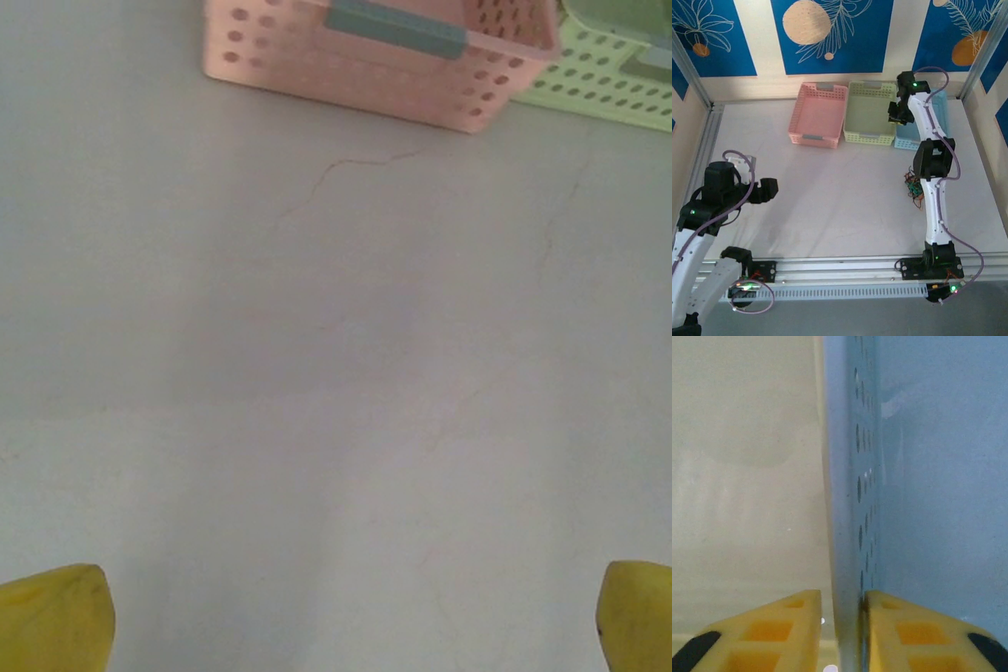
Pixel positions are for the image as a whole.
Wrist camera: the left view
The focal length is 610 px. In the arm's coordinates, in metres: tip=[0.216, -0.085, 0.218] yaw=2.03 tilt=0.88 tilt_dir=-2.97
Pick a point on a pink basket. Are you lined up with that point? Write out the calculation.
Pink basket: at (376, 60)
Spot straight below the gripper: (210, 603)
Error right in the image ≈ 0.063 m
Error up in the image ≈ 0.285 m
Image right, in the arm's axes = (cos(yaw), sin(yaw)) = (cos(2.03), sin(2.03)) = (-0.443, 0.896)
Image up, in the arm's axes = (-sin(yaw), cos(yaw)) = (-0.896, -0.443)
Move = error right × image right + error up × image up = 0.063 × (-0.443, 0.896) + 0.285 × (-0.896, -0.443) = (-0.283, -0.070) m
Goal = tip + move = (0.216, -0.085) + (-0.283, -0.070) = (-0.067, -0.155) m
Distance to move = √((-0.283)² + (-0.070)²) = 0.292 m
Lined up (within 0.02 m)? 0.292 ≥ 0.02, so no
